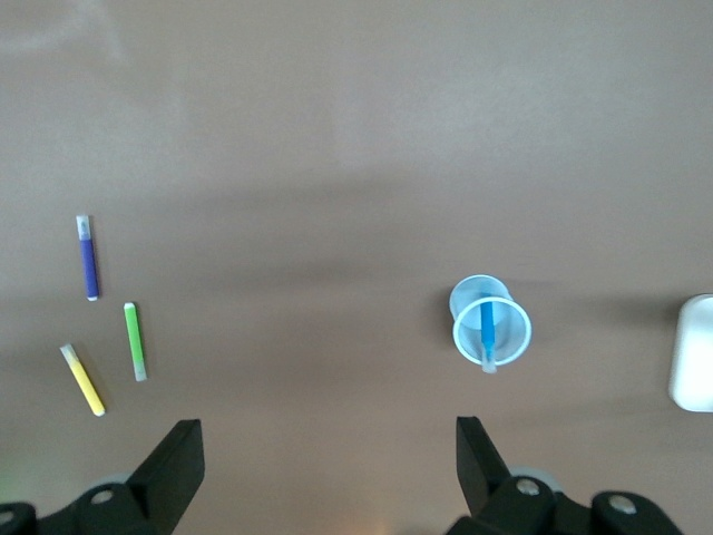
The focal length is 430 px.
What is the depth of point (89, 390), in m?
0.713
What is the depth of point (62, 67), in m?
0.586
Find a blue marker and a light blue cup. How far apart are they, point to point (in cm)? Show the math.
Blue marker: pixel (82, 220), depth ≈ 64.1 cm
Light blue cup: pixel (481, 298), depth ≈ 51.9 cm
Offset across the image ≈ 57.2 cm
Depth offset = 64.1 - 51.9 = 12.2 cm
Straight-line distance = √(offset across the image² + depth offset²) = √(57.2² + 12.2²) = 58.5 cm
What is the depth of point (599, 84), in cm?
51.2
